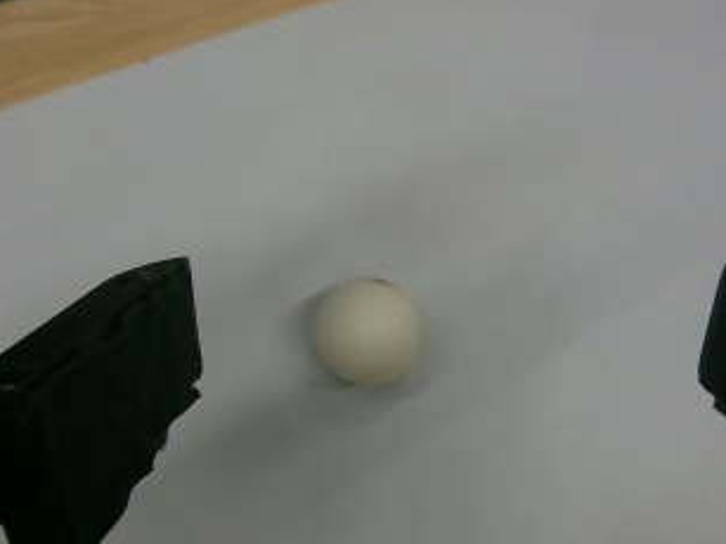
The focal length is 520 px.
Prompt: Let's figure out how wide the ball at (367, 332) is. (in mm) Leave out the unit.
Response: 41

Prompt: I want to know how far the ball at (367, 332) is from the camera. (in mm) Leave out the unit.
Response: 180

